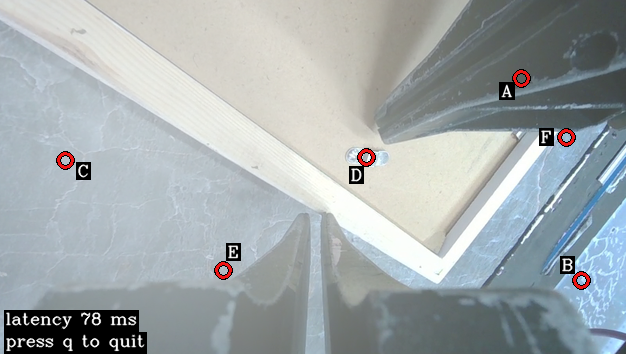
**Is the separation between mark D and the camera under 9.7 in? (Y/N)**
Y

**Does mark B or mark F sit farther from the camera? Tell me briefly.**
Mark B is further away.

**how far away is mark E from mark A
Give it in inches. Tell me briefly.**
About 5.5 in, straight-line.

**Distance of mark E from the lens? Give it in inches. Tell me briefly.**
Somewhere near 6.3 in.

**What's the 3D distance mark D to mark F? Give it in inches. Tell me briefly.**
~7.5 in

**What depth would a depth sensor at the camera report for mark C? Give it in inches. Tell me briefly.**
Approximately 4.5 in.

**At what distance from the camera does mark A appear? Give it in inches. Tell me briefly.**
Depth: 3.5 in.

